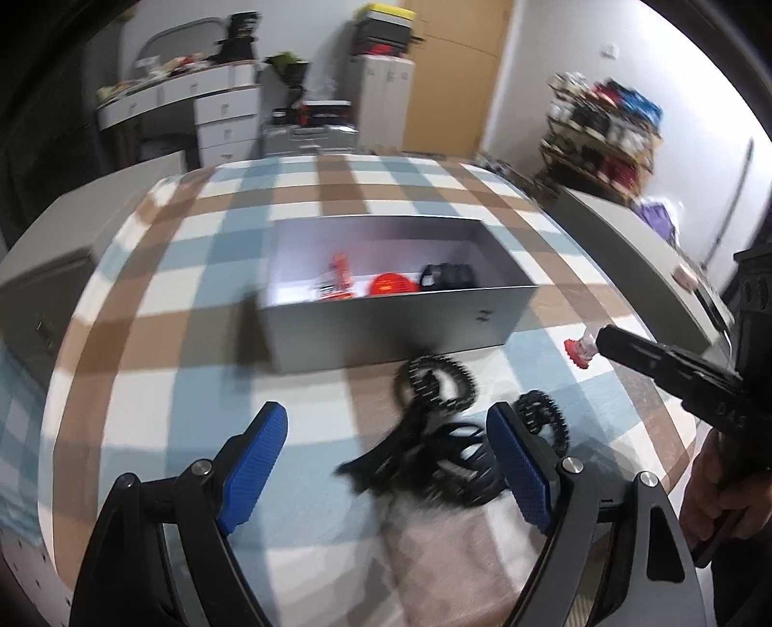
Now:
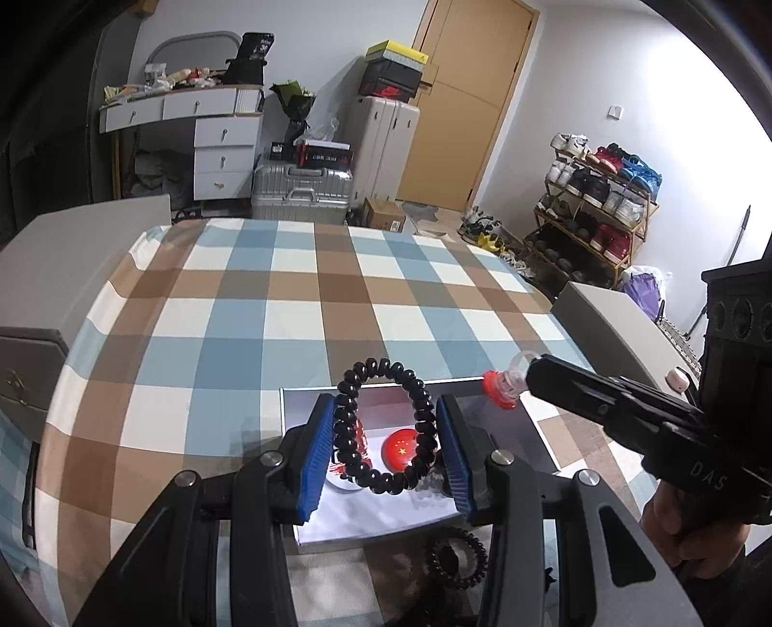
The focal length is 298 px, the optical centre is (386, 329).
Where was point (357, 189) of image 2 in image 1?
[362, 142]
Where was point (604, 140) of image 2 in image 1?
[600, 76]
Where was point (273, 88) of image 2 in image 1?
[267, 61]
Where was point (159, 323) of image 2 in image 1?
[178, 233]
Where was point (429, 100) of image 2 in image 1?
[422, 53]
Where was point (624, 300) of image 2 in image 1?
[627, 213]
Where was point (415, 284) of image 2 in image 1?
[407, 187]
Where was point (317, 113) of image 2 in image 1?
[313, 77]
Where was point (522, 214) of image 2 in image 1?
[530, 155]
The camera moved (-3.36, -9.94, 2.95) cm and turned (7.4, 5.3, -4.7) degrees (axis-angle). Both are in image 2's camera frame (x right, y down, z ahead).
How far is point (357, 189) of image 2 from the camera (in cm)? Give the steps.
Same point in image 1: (362, 142)
Lens distortion: too large to triangulate
Depth by eye: about 148.8 cm
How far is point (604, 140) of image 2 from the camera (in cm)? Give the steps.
Same point in image 1: (600, 76)
Lens distortion: too large to triangulate
Depth by eye: about 114.2 cm
